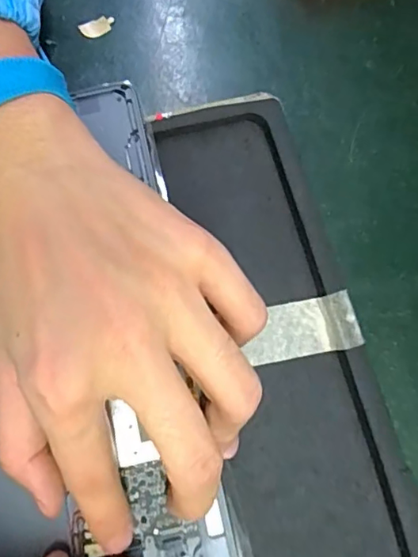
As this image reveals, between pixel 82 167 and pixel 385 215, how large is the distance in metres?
0.166

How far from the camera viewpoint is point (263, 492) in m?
0.250

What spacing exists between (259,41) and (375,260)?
5.28 inches

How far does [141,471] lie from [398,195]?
7.22 inches

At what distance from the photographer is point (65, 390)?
0.539 feet

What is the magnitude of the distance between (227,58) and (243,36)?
0.052 ft

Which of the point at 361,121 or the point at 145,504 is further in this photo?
the point at 361,121

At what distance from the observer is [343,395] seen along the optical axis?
258 mm

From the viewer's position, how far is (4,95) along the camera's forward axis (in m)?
0.189

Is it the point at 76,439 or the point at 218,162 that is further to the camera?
the point at 218,162

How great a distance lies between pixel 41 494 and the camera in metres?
0.217

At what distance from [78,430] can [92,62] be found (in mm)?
192

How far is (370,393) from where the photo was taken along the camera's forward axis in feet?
0.818

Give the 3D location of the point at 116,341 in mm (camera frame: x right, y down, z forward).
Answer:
(-29, 18, 168)

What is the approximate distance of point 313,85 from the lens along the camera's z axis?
0.925 feet

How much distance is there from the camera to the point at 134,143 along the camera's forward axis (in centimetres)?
24.0

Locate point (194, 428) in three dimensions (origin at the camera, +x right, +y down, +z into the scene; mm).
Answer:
(-5, 45, 181)

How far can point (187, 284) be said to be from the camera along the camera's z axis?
18.5cm

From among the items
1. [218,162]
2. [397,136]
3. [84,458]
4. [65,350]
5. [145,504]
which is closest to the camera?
[65,350]

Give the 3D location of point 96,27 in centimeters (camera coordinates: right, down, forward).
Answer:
(-6.3, -14.1, 26.9)

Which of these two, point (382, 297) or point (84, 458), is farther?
point (382, 297)

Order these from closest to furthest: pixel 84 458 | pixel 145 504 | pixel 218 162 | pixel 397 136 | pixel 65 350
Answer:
pixel 65 350, pixel 84 458, pixel 145 504, pixel 218 162, pixel 397 136

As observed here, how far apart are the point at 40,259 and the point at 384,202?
0.607ft
